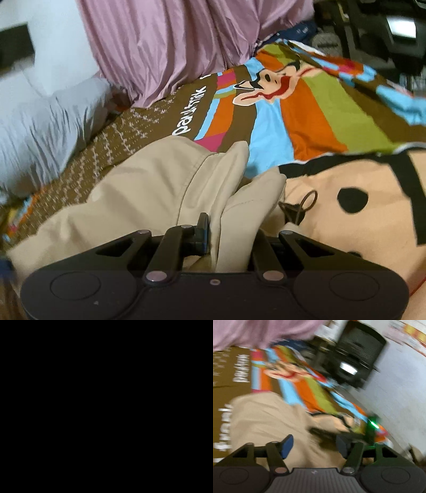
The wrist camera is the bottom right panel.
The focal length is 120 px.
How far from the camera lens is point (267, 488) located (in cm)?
4.0

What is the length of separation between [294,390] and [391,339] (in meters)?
2.069

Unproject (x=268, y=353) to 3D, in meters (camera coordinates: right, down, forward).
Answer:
(-0.460, -0.481, 0.893)

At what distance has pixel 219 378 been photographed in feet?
1.335

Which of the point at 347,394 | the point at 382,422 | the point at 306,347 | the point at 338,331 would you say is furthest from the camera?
the point at 347,394

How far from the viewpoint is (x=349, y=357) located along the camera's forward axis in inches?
38.42

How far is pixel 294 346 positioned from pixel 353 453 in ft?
4.436

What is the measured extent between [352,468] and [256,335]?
138.4 cm

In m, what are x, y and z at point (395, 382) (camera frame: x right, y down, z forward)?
(1.338, -0.437, 1.678)

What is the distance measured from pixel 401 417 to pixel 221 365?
93.67 inches

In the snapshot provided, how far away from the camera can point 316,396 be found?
602mm

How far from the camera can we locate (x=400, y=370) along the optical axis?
5.117 ft

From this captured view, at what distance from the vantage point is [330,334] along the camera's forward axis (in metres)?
1.599

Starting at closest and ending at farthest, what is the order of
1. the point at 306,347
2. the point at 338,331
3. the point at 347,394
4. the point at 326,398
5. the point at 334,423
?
the point at 334,423 → the point at 326,398 → the point at 306,347 → the point at 338,331 → the point at 347,394

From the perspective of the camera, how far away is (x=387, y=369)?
1.744 meters

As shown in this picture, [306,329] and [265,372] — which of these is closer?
[265,372]

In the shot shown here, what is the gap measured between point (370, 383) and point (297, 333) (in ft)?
5.048

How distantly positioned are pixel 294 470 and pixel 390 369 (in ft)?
7.237

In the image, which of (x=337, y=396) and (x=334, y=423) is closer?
(x=334, y=423)

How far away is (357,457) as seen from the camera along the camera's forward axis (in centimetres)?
7.4

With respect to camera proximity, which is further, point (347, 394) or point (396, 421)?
point (347, 394)

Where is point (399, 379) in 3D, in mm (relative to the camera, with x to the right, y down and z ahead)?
(1394, -478, 1615)

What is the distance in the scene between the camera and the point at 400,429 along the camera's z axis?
1.637 meters
